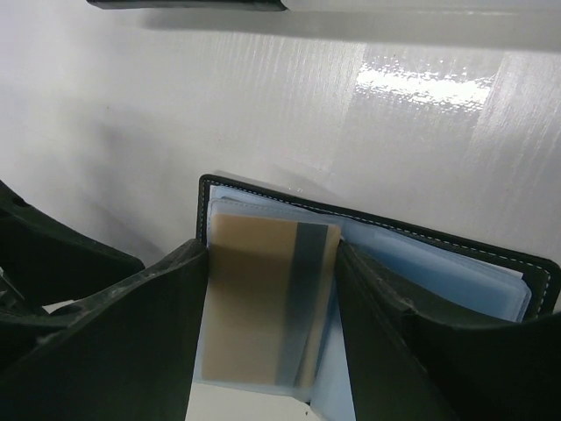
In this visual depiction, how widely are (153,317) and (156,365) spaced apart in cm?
1.2

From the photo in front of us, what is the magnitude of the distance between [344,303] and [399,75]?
90 mm

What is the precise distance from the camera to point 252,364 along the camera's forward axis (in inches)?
6.05

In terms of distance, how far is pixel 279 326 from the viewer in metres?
0.150

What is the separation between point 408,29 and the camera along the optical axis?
13.0 centimetres

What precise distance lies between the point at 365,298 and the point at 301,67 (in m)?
0.107

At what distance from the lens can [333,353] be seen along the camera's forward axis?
0.153 m

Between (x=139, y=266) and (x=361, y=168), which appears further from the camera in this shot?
(x=139, y=266)

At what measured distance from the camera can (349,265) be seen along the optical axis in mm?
121

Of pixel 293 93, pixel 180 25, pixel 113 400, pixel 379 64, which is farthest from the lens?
pixel 180 25

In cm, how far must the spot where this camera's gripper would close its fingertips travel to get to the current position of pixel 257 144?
5.7

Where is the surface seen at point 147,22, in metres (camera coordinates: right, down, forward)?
(-0.078, -0.111, 0.204)

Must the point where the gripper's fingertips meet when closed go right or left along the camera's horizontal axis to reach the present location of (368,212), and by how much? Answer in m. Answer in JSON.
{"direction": "right", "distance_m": 0.041}

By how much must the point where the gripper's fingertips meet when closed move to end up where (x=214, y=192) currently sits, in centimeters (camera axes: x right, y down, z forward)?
(-3.3, -2.7, 4.3)

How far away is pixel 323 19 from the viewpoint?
0.147 metres

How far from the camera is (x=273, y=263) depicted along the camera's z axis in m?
0.144

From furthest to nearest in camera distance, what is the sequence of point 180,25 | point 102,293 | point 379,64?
point 180,25
point 379,64
point 102,293

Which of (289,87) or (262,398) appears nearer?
(289,87)

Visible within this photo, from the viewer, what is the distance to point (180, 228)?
213mm

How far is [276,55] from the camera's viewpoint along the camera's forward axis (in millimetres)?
161

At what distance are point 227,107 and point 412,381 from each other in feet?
0.502

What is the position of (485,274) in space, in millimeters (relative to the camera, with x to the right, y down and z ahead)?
(76, 25, 125)

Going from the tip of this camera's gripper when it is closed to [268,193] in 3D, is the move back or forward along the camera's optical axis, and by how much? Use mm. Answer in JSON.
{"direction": "forward", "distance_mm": 23}

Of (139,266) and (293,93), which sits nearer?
(293,93)

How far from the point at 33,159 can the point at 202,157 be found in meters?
0.207

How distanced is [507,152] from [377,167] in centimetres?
4.6

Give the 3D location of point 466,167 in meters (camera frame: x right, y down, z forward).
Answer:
(0.069, -0.015, 0.126)
